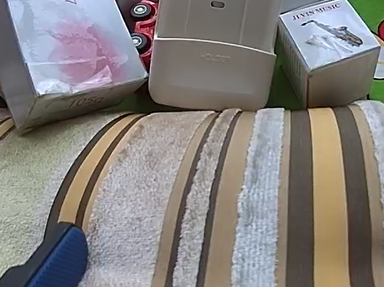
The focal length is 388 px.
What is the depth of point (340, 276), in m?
0.093
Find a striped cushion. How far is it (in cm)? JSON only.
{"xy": [244, 225], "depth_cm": 10.3}
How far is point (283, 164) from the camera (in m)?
0.120
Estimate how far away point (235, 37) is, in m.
0.200
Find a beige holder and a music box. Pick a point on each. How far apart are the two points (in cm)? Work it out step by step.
Beige holder: pixel (213, 38), depth ≈ 19.6 cm
Music box: pixel (328, 51), depth ≈ 18.0 cm
Difference in the image plane ≈ 5.7 cm
Depth difference = 19.6 − 18.0 = 1.6 cm
Distance = √(difference in the image plane² + depth difference²) = √(5.7² + 1.6²) = 5.9 cm
